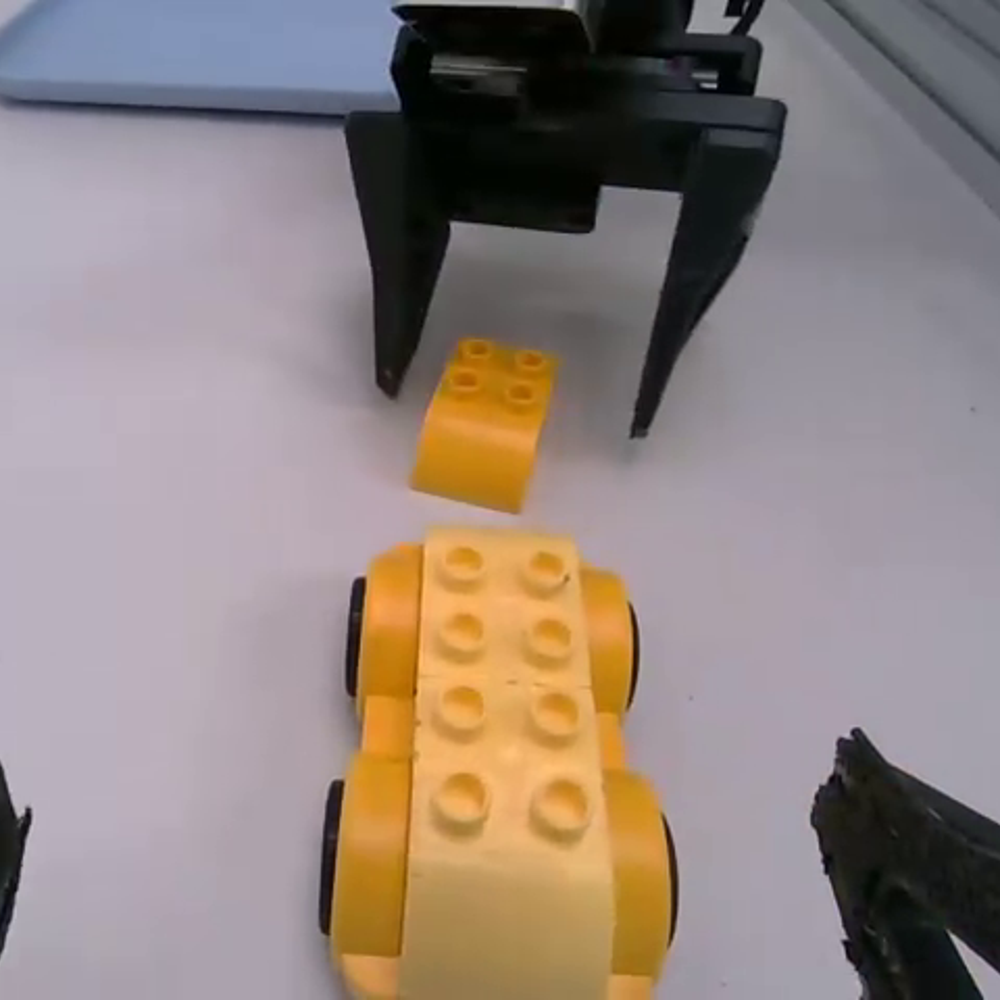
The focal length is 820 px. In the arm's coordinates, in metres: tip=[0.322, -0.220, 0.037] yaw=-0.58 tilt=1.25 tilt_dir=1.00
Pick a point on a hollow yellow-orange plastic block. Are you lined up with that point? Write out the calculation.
Hollow yellow-orange plastic block: pixel (492, 396)
Going straight down, the gripper lands at: (408, 919)
Error right in the image ≈ 0.024 m
Error up in the image ≈ 0.142 m
Image right, in the arm's axes = (cos(yaw), sin(yaw)) = (cos(-0.58), sin(-0.58)) = (0.836, -0.548)
Image up, in the arm's axes = (-sin(yaw), cos(yaw)) = (0.548, 0.836)
Move = error right × image right + error up × image up = 0.024 × (0.836, -0.548) + 0.142 × (0.548, 0.836) = (0.098, 0.106) m
Goal = tip + move = (0.322, -0.220) + (0.098, 0.106) = (0.420, -0.114) m
Length of the move = √(0.098² + 0.106²) = 0.144 m
Lined up (within 0.02 m)? 0.144 ≥ 0.02, so no
